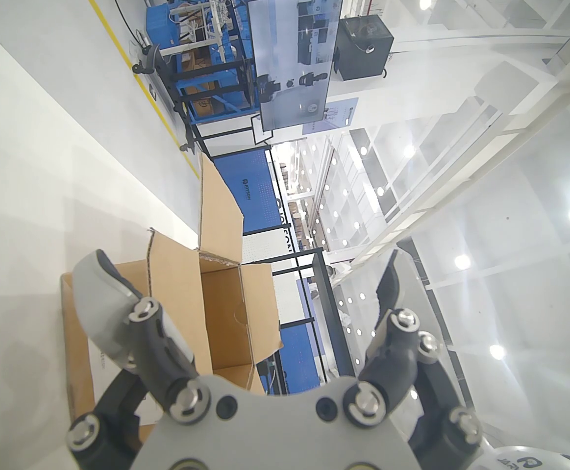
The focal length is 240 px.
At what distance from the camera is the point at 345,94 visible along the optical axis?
3.044 m

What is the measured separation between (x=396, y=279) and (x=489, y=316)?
569.5 cm

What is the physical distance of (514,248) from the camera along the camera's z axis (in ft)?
12.290

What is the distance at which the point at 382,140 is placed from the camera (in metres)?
5.428

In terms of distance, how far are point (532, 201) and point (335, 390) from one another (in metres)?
5.166

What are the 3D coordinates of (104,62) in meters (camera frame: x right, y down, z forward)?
(-1.141, -1.095, 1.383)

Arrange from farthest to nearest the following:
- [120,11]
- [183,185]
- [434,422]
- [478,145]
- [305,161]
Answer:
[305,161] > [478,145] > [183,185] > [120,11] > [434,422]

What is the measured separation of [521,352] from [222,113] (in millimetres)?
5936

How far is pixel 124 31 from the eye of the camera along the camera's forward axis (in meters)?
1.712

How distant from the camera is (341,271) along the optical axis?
707.3 centimetres

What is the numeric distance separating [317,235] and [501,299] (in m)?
4.605

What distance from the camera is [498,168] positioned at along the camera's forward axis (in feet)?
13.045

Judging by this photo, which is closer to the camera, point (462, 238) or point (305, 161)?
point (462, 238)

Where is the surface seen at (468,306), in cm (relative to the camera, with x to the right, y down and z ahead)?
(364.2, 141.1, 454.9)

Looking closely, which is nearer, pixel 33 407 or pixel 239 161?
pixel 33 407

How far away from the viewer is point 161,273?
0.212 meters

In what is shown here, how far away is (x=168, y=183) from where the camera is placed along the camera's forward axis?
2.134 meters

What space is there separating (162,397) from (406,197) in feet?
19.524

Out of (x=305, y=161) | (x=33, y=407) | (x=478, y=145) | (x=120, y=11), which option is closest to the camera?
(x=33, y=407)

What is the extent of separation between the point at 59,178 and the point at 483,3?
5647 millimetres

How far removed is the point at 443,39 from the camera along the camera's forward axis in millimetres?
3109

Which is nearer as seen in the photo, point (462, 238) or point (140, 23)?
point (140, 23)

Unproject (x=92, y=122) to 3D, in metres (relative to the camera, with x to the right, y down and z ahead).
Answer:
(-1.061, -0.626, 1.224)
